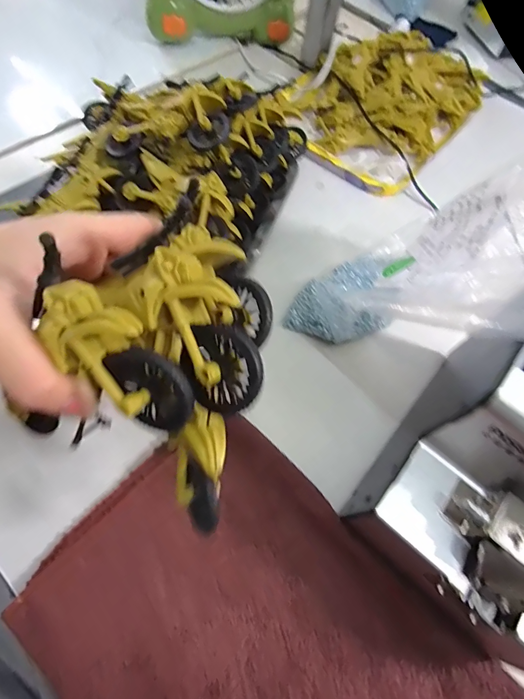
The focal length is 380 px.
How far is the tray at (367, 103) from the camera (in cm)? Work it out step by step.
Endpoints: (447, 49), (332, 171)
Actual size ≈ 21.0 cm
Size in pixels = √((447 - 332)² + (171 - 49)²) = 168 px
Depth = focal length · actual size / size in pixels = 380 · 21.0 / 168 = 47.5 cm
